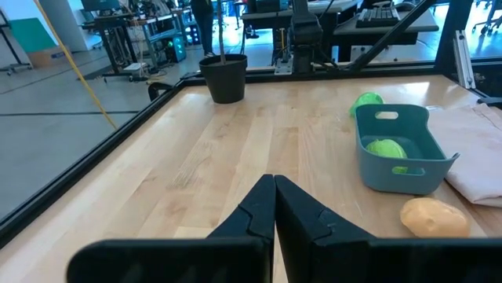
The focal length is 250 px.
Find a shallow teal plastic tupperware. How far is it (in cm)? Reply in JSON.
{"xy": [405, 129], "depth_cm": 40.2}
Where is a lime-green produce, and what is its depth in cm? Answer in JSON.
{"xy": [370, 97], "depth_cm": 47.0}
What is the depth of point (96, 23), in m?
3.66
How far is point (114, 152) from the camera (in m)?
0.48
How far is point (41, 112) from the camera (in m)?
3.35
